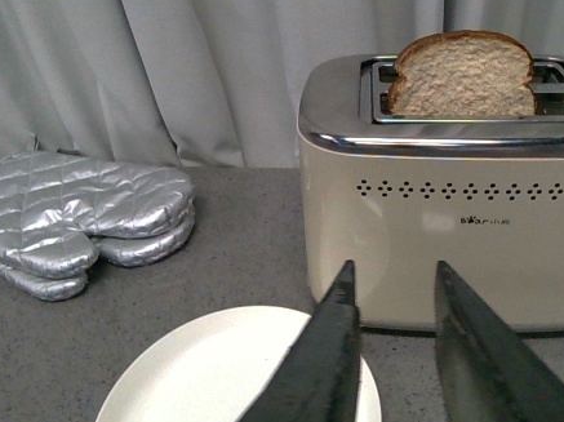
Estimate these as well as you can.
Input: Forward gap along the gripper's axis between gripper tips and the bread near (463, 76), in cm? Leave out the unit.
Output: 24.7
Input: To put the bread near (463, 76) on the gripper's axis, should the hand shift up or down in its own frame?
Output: down
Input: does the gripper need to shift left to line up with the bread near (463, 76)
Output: no
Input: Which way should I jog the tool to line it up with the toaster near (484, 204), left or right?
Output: right
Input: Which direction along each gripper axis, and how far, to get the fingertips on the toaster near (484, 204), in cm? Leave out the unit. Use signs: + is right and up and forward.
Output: 8.2, -11.9, 19.3
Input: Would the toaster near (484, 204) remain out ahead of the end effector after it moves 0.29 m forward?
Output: no
